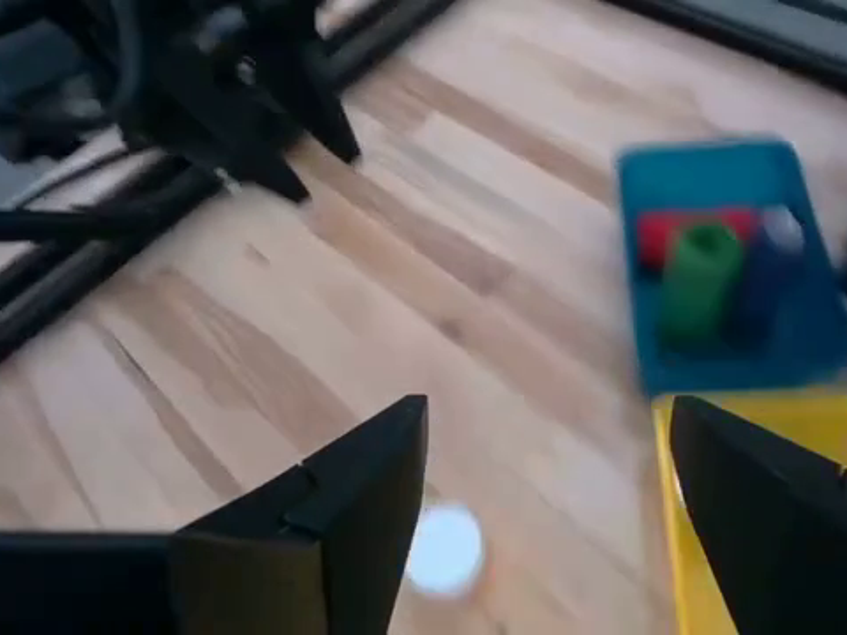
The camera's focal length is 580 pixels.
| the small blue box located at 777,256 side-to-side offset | Right by 14.9 centimetres |
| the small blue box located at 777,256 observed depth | 32.5 centimetres |
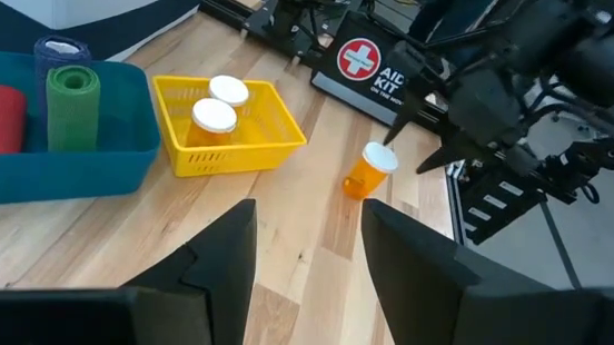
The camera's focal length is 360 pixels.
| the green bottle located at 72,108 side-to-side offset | Left by 17.0 centimetres |
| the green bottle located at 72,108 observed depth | 27.3 centimetres |
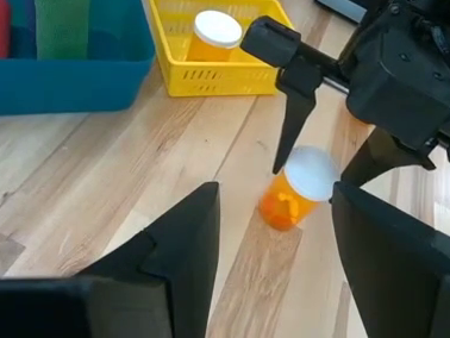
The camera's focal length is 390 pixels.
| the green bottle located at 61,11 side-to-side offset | Left by 14.1 centimetres |
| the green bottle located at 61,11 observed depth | 27.0 centimetres |
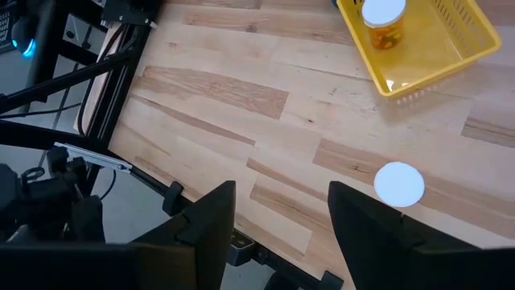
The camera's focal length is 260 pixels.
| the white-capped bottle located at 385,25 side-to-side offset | Right by 13.4 centimetres |
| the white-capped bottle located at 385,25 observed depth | 29.5 centimetres |
